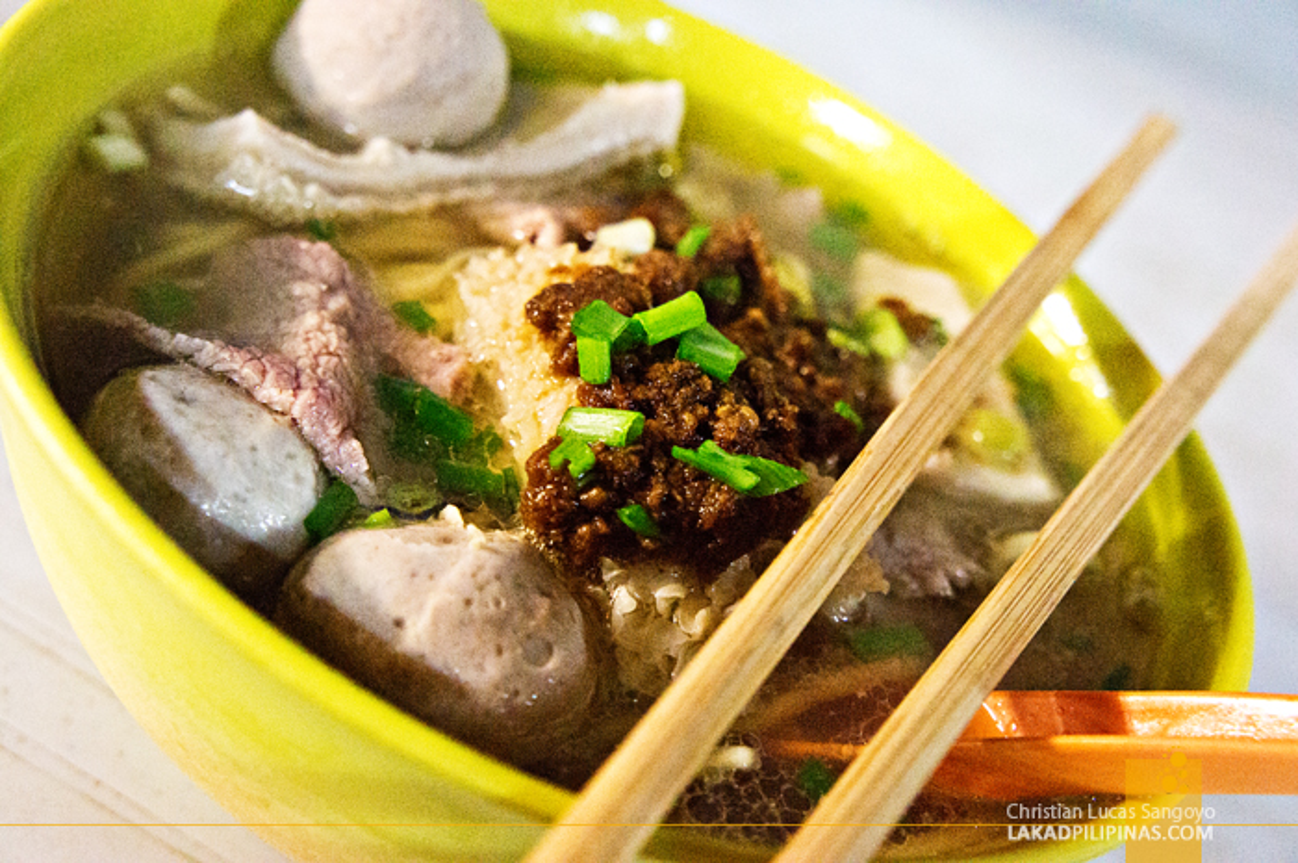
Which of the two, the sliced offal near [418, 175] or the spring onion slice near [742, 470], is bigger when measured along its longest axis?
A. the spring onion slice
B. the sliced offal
B. the sliced offal
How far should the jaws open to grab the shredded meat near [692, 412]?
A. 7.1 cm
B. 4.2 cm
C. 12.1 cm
B. 4.2 cm
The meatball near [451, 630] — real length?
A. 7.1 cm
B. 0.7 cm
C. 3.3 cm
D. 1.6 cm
C. 3.3 cm
